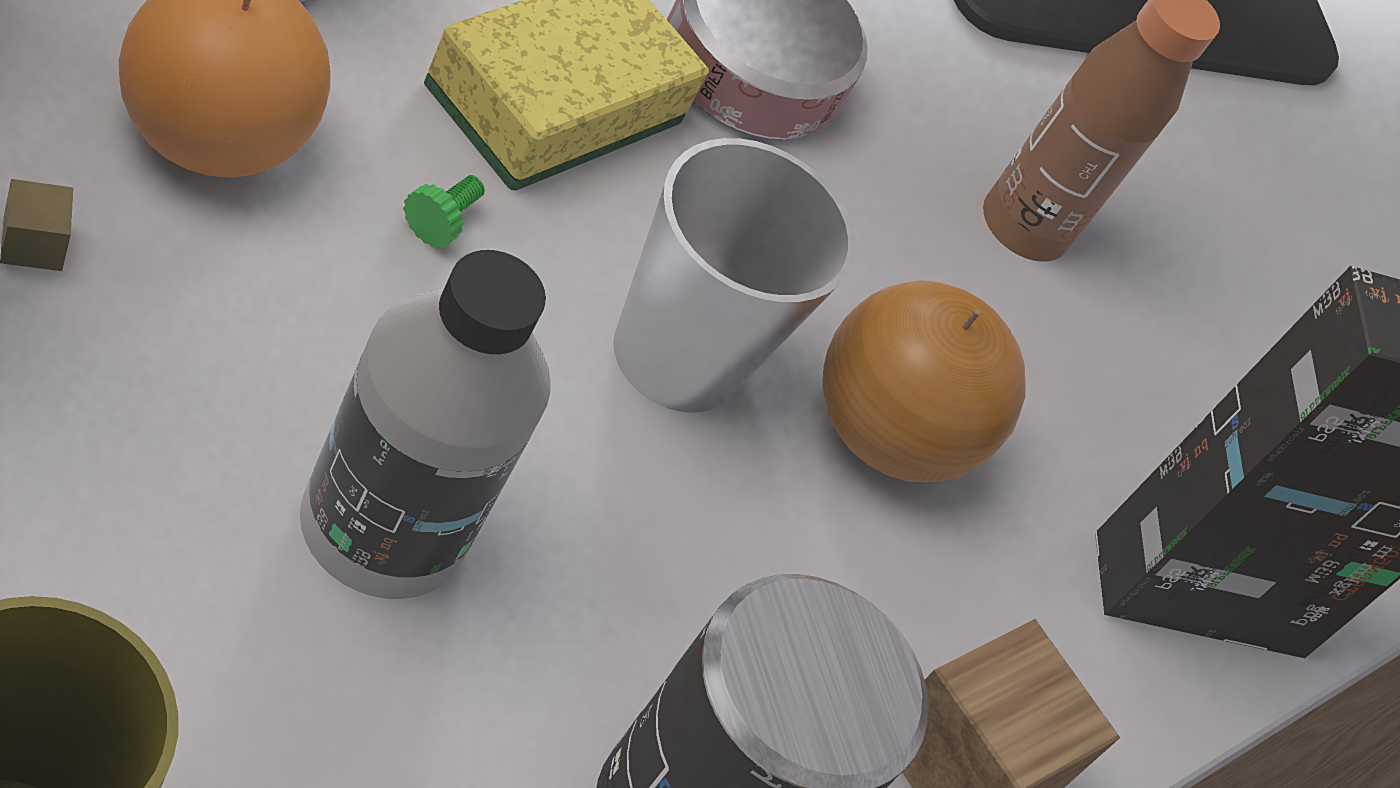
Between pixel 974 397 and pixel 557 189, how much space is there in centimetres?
19.3

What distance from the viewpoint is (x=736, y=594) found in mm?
683

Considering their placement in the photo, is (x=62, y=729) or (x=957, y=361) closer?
(x=62, y=729)

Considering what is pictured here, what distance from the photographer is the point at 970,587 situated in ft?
2.818

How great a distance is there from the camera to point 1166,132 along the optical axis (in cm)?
106.1

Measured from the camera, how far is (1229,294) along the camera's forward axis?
101.1 centimetres

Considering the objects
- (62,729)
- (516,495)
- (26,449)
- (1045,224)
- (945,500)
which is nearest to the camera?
(62,729)

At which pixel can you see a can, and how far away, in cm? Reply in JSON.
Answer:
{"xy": [773, 61], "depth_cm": 93.6}

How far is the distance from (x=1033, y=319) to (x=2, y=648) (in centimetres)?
49.1

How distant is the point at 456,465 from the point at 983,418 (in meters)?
0.224

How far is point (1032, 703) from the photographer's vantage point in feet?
2.534

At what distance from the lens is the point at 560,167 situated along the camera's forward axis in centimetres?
89.9

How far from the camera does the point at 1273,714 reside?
878 mm

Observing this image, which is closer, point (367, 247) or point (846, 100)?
point (367, 247)

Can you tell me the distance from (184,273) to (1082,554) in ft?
1.194

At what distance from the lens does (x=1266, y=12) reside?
1.128m

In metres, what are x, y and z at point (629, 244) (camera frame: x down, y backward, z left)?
(-0.060, -0.896, 0.028)

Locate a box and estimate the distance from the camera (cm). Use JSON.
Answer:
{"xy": [1276, 490], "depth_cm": 80.4}

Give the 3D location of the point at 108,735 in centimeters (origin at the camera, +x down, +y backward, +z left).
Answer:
(9.7, -63.4, 16.8)
